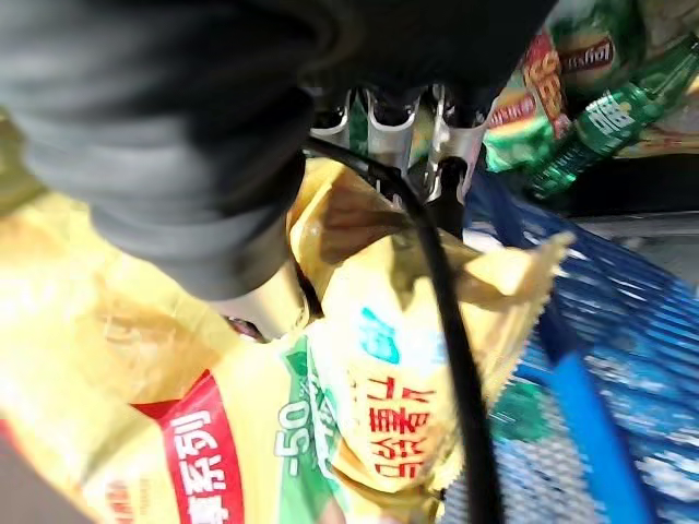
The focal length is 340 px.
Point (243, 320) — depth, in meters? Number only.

0.096

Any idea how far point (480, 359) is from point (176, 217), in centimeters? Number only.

7.5

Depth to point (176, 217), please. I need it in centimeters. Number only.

6.2

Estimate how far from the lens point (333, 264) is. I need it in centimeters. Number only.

9.9

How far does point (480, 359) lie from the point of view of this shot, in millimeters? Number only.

85

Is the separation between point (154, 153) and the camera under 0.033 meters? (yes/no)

no

